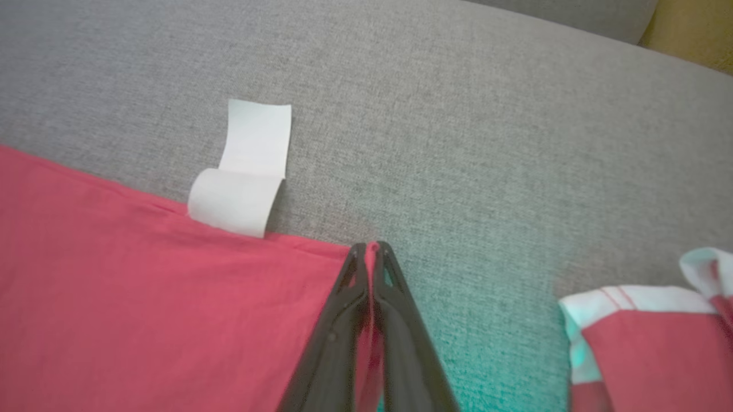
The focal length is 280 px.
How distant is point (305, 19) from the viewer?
5.84 inches

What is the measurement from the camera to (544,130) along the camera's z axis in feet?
0.419

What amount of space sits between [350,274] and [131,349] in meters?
0.072

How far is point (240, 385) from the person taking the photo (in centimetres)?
8.3

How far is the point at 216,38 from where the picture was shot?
0.138m

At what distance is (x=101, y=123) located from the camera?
0.116 m

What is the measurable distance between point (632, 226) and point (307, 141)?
0.456ft

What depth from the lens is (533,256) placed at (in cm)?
10.5

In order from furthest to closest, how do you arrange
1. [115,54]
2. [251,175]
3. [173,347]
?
1. [115,54]
2. [251,175]
3. [173,347]

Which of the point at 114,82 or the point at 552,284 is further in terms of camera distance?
the point at 114,82

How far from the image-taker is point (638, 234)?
0.112m

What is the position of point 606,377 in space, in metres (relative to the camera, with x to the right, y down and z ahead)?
(0.068, 0.043, 0.078)

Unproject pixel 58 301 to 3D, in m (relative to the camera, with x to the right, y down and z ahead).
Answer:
(-0.102, 0.024, 0.088)

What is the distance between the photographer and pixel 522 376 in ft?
0.303

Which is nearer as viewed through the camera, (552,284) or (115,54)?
(552,284)

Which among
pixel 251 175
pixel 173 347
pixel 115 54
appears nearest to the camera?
pixel 173 347

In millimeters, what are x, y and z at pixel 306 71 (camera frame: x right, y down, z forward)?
(-28, -74, 132)

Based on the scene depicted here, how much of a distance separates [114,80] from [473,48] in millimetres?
177

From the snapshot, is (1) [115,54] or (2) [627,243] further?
(1) [115,54]

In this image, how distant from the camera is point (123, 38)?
0.449 ft

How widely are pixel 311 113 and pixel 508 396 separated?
0.130 meters

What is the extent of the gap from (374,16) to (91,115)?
0.146m

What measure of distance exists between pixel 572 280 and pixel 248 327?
0.378 ft
